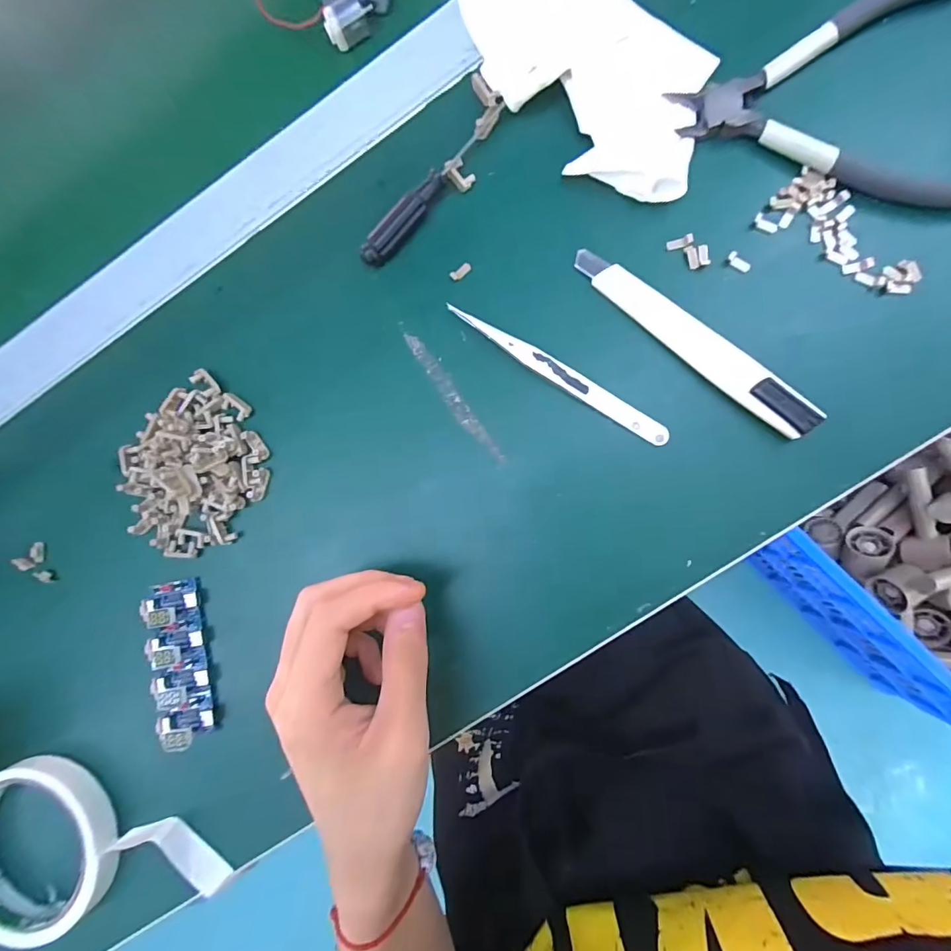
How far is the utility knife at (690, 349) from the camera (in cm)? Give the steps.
Opposite edges: (577, 250), (810, 430)
Physical span across the line of sight: about 14.7 cm
Span in the image = sqrt((810 - 577)^2 + (430 - 250)^2) = 294 px
Focal length: about 460 px
Depth = focal length * physical span / span in the image = 460 * 14.7 / 294 = 23.0 cm
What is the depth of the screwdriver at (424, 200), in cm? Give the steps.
Opposite edges: (361, 246), (477, 142)
Physical span across the line of sight: about 8.6 cm
Span in the image = sqrt((477 - 361)^2 + (246 - 142)^2) = 156 px
Depth = focal length * physical span / span in the image = 460 * 8.6 / 156 = 25.4 cm
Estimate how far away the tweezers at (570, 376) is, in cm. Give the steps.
Opposite edges: (447, 304), (667, 441)
Physical span across the line of sight: about 13.6 cm
Span in the image = sqrt((667 - 447)^2 + (441 - 304)^2) = 259 px
Depth = focal length * physical span / span in the image = 460 * 13.6 / 259 = 24.2 cm
